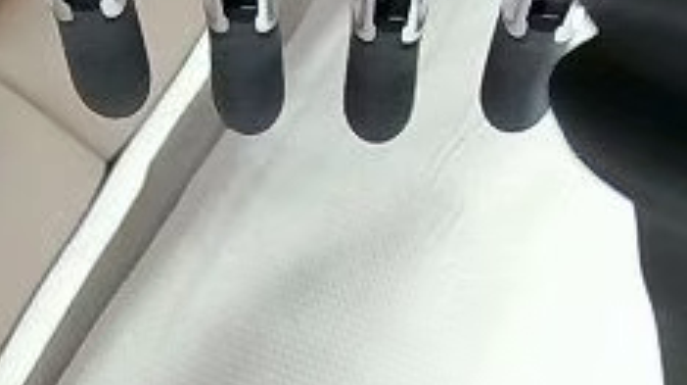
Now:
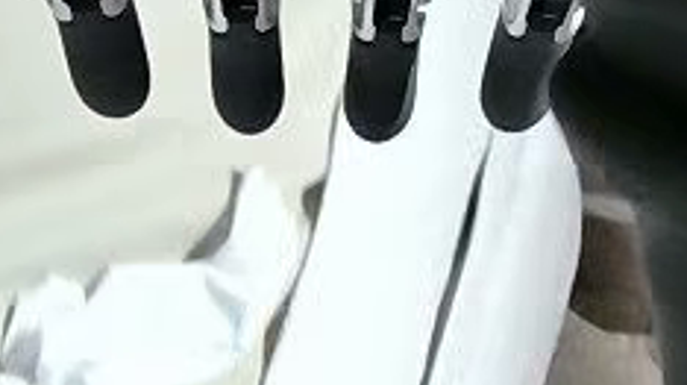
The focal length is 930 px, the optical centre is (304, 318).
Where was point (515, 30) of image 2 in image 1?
on the gripper
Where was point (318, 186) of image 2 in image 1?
out of view
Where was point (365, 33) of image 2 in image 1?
on the gripper
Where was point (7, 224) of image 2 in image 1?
out of view
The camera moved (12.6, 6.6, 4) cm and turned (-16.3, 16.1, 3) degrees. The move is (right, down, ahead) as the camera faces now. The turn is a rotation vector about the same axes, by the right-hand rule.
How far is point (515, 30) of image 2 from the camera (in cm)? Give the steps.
In image 1: it moves with the camera, so can't triangulate
Depth by eye ≈ 15.4 cm
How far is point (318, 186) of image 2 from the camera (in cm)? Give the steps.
In image 1: out of view, so can't triangulate
Depth by eye ≈ 65.9 cm
